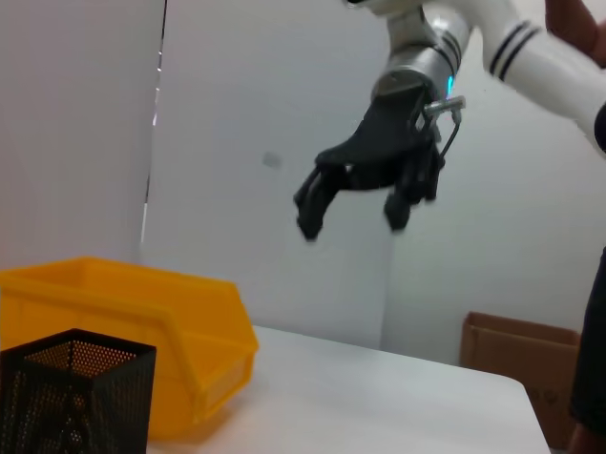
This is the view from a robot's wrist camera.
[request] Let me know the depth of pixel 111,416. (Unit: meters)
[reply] 0.363 m
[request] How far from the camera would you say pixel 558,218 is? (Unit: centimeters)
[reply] 270.6 cm
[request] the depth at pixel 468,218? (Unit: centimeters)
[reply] 274.5 cm
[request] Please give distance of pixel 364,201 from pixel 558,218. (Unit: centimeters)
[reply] 213.2 cm
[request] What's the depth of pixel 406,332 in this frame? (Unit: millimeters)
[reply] 2835 mm
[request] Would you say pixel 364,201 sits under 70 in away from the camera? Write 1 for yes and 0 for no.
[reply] 1
